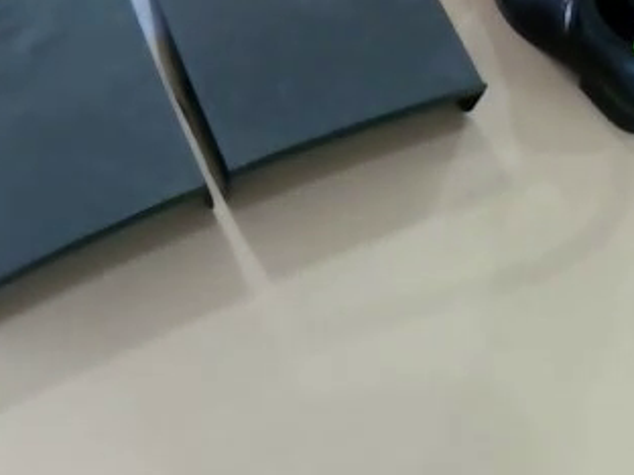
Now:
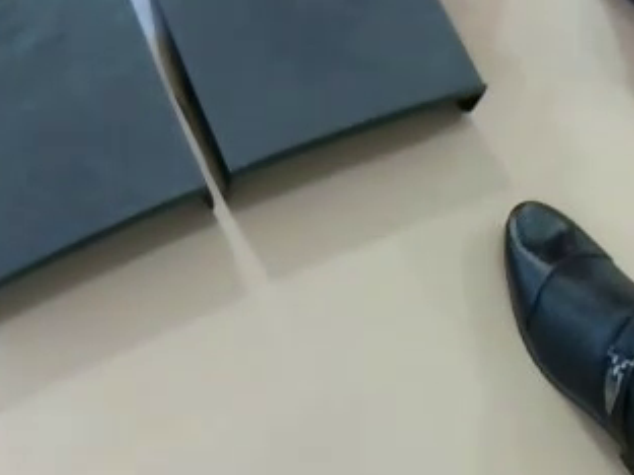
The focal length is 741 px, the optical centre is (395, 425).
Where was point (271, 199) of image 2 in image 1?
[271, 199]
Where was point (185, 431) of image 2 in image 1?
[185, 431]
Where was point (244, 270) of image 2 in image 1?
[244, 270]
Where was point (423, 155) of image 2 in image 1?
[423, 154]
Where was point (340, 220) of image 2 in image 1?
[340, 219]
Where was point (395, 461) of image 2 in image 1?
[395, 461]
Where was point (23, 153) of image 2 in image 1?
[23, 152]
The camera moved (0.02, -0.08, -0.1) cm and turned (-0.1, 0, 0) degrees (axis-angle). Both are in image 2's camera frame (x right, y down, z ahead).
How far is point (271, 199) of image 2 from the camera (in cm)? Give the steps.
Same point in image 1: (271, 199)
Lens distortion: too large to triangulate
Estimated depth ~ 56.5 cm
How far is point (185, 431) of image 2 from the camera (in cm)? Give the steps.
Same point in image 1: (185, 431)
Lens distortion: small
With the camera's turn undone = (185, 431) rotated by (0.1, 0, 0) degrees = (185, 430)
Disparity in y = 430 - 431 = -1 px, too small to triangulate
Estimated depth ~ 51.3 cm
